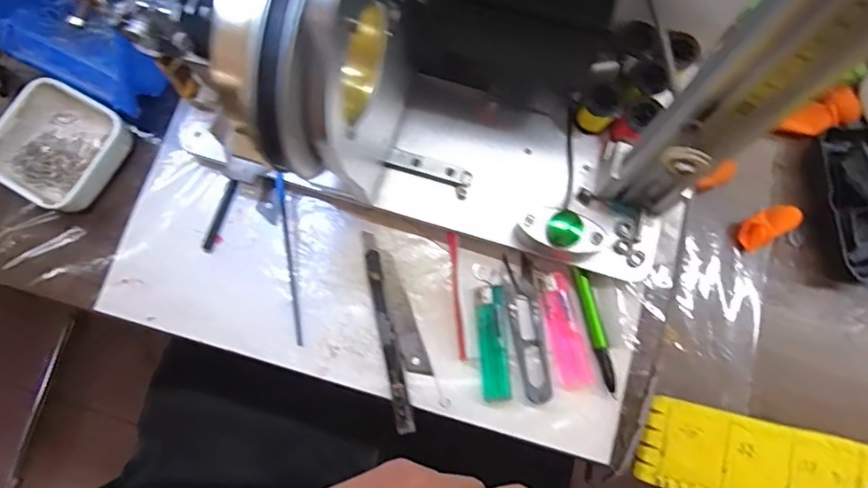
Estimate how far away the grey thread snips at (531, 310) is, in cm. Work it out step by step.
Opposite edges: (507, 256), (535, 404)
Physical size across the view: about 10.6 cm
Size in the image = sqrt((535 - 507)^2 + (404 - 256)^2) = 151 px
Focal length: about 550 px
Depth = focal length * physical size / size in the image = 550 * 10.6 / 151 = 38.6 cm
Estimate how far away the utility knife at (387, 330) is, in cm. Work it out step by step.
Opposite edges: (372, 248), (407, 434)
Physical size across the view: about 13.2 cm
Size in the image = sqrt((407 - 372)^2 + (434 - 248)^2) = 189 px
Depth = focal length * physical size / size in the image = 550 * 13.2 / 189 = 38.4 cm
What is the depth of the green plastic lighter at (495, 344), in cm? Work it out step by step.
Opposite edges: (487, 286), (497, 402)
Physical size across the view: about 8.1 cm
Size in the image = sqrt((497 - 487)^2 + (402 - 286)^2) = 116 px
Depth = focal length * physical size / size in the image = 550 * 8.1 / 116 = 38.4 cm
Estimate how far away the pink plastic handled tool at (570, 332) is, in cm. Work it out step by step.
Opposite edges: (550, 273), (579, 389)
Physical size across the view: about 8.3 cm
Size in the image = sqrt((579 - 550)^2 + (389 - 273)^2) = 120 px
Depth = focal length * physical size / size in the image = 550 * 8.3 / 120 = 38.0 cm
